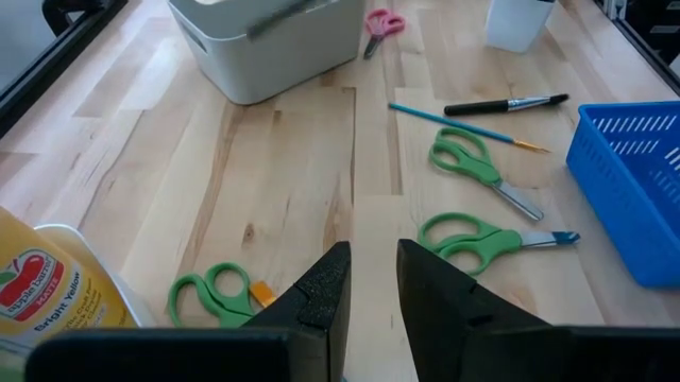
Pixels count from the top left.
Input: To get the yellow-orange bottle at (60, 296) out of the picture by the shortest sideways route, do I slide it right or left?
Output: left
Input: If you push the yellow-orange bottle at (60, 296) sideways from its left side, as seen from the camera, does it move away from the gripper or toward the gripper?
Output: toward the gripper
